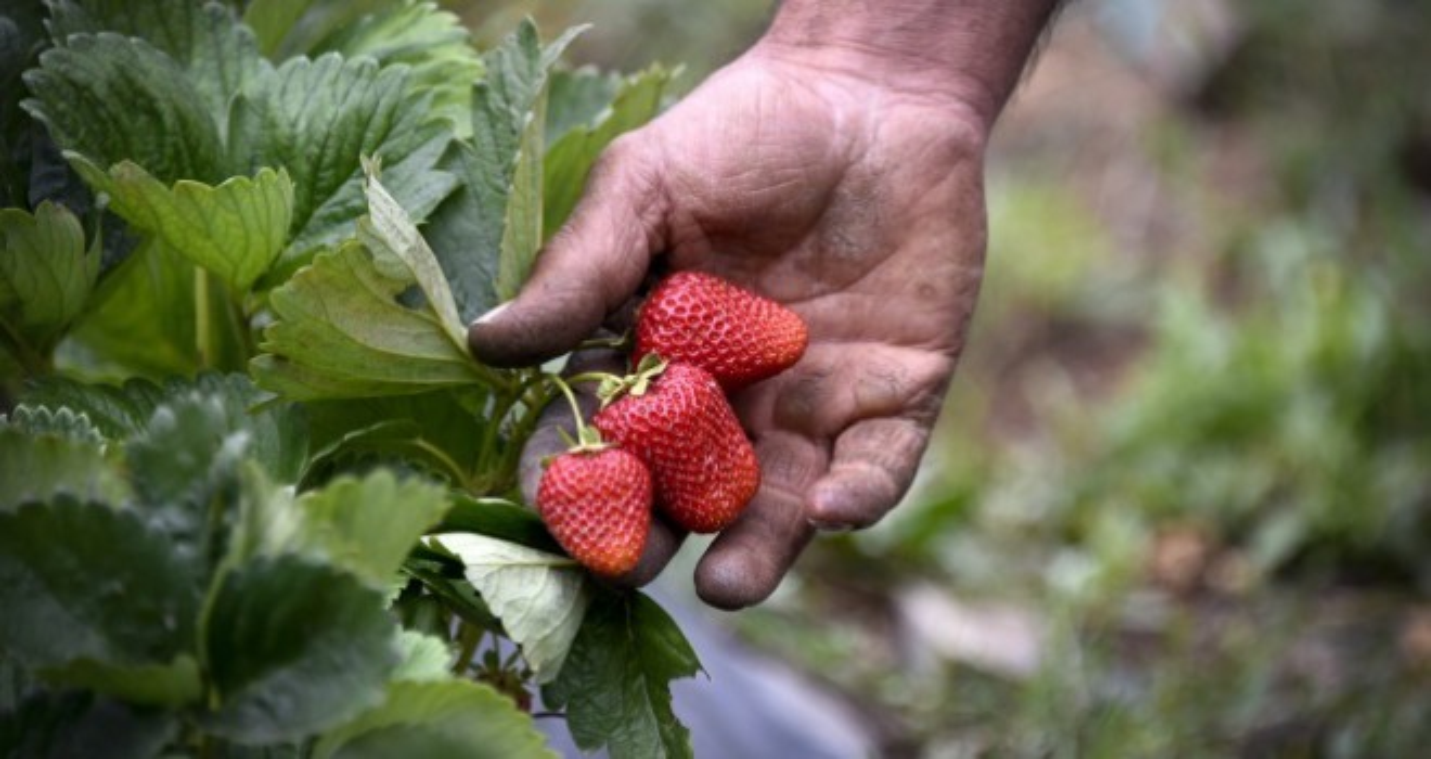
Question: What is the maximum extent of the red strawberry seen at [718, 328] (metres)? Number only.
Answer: 0.037

